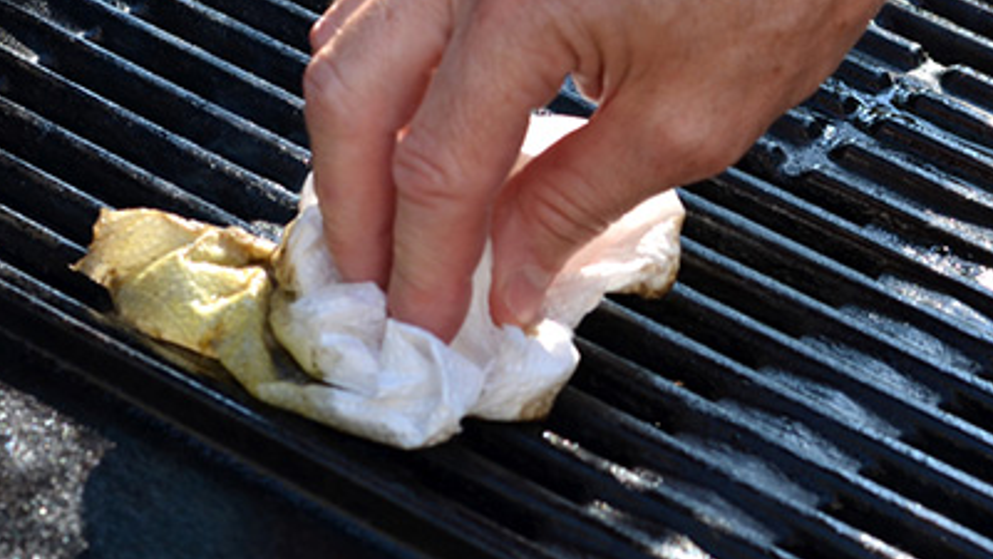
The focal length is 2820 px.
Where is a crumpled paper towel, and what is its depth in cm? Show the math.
Pixel: (351, 321)
Opposite edges: (78, 267), (664, 291)
Apparent size = √((664 - 78)² + (291 - 267)²) = 586 px
True size ≈ 17.0 cm
Depth = focal length · true size / apparent size = 2820 · 17.0 / 586 = 81.8 cm
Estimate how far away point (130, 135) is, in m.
0.890
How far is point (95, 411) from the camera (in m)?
0.803
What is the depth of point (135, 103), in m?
0.910
